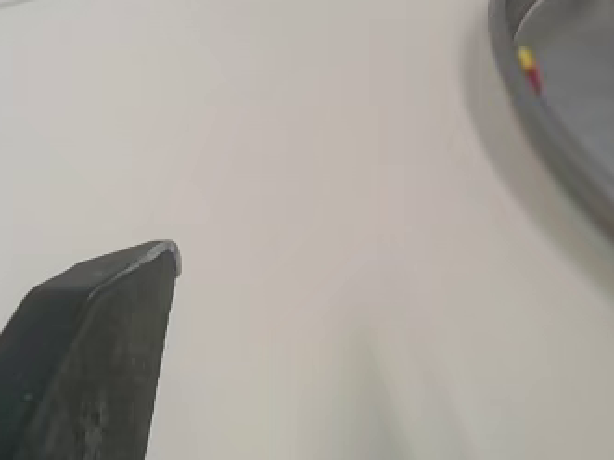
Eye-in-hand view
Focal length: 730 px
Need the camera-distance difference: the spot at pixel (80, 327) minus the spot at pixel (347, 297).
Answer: Around -13.0 cm
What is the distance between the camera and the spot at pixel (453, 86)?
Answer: Around 24.6 cm
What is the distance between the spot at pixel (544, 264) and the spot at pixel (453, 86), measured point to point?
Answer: Around 7.8 cm
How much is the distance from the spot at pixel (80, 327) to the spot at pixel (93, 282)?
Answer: Around 1.0 cm
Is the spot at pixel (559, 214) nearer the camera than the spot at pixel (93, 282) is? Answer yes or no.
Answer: No
